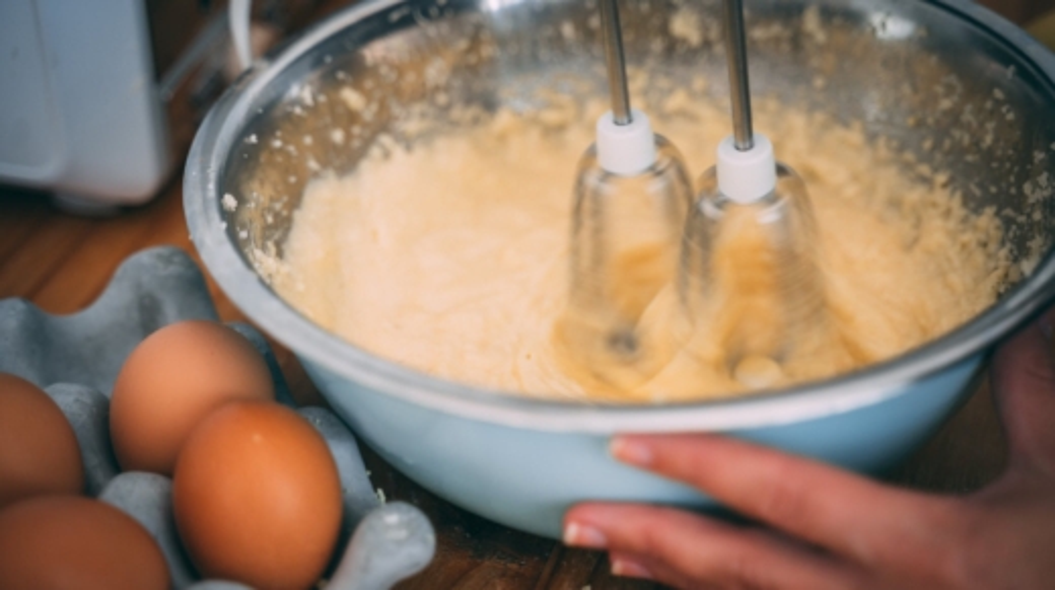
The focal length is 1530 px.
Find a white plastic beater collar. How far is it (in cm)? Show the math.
Location: (747, 169)
Opposite edges: (737, 201), (757, 134)
Apparent size = sqrt((757 - 737)^2 + (201 - 134)^2) = 70 px
Real size ≈ 2.0 cm
Depth = focal length * real size / apparent size = 1530 * 2.0 / 70 = 43.7 cm
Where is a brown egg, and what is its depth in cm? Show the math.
Location: (179, 390)
Opposite edges: (114, 445), (242, 337)
Apparent size = sqrt((242 - 114)^2 + (445 - 337)^2) = 167 px
Real size ≈ 4.8 cm
Depth = focal length * real size / apparent size = 1530 * 4.8 / 167 = 44.0 cm
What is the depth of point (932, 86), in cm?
51.8
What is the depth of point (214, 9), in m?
0.627
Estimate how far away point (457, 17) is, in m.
0.545
